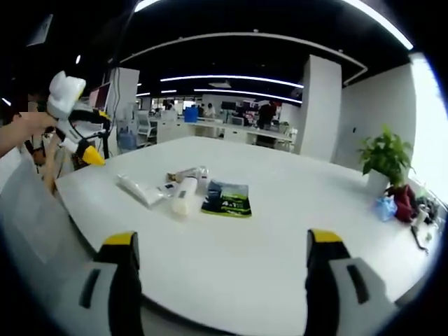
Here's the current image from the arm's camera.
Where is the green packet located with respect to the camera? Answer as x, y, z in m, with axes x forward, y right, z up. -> [0.368, 0.010, -0.083]
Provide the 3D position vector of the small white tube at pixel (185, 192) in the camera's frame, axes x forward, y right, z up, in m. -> [0.312, -0.080, -0.054]
